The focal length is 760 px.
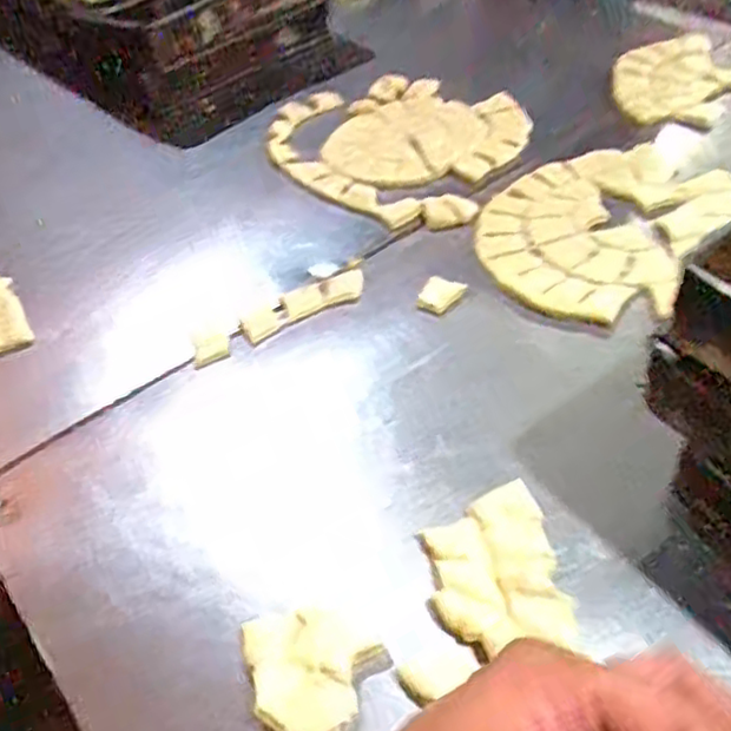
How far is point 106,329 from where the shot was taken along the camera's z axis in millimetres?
847

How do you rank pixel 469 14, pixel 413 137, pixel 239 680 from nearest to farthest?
1. pixel 239 680
2. pixel 413 137
3. pixel 469 14

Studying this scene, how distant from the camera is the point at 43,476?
70.2 cm

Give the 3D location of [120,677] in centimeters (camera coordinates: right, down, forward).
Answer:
(-17.2, 22.0, 53.7)

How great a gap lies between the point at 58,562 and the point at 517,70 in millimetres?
1451

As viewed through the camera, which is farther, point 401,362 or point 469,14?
point 469,14

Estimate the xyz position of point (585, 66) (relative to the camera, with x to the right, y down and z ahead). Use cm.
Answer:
(47.8, -65.0, 165.9)

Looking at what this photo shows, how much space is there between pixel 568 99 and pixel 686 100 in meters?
0.724

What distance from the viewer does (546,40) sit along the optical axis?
1620 millimetres

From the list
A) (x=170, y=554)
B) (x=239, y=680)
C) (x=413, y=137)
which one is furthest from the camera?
(x=413, y=137)

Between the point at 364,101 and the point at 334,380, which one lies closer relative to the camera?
the point at 334,380

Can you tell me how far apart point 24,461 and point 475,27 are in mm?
1306

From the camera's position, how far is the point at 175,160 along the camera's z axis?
1115 mm

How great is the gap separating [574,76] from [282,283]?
1138 millimetres

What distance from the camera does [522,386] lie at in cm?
71.3

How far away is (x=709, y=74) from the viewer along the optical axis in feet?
3.495

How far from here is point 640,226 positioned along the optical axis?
820 mm

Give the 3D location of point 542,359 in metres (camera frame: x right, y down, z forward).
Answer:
(0.170, -0.006, 0.730)

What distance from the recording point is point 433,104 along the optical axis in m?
1.090

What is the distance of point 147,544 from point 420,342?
31.7 centimetres

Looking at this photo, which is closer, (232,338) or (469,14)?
(232,338)

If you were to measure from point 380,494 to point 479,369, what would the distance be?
0.163 m

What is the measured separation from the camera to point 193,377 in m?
0.764
